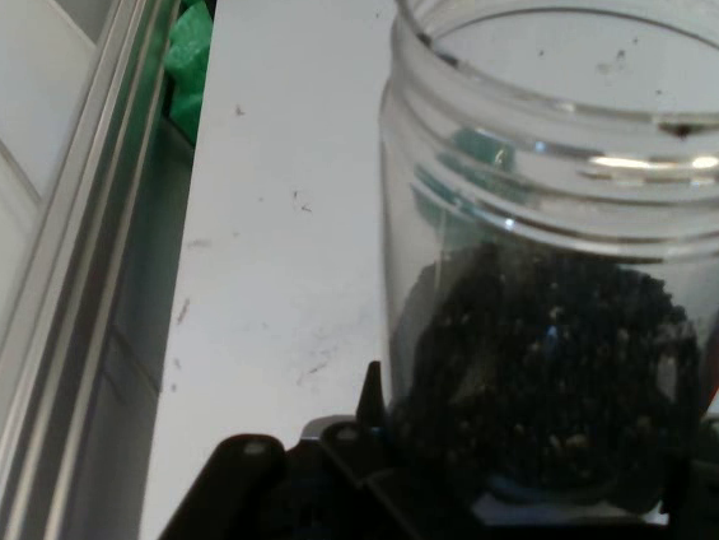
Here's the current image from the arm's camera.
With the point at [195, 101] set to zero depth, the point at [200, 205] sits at -28.8 cm.
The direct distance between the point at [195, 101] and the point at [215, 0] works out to 10.5 cm.
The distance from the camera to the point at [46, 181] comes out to 69.4 cm.
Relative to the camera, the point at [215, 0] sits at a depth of 76.1 cm.
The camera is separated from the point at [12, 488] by 48.0 cm.
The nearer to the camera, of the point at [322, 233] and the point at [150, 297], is the point at [322, 233].
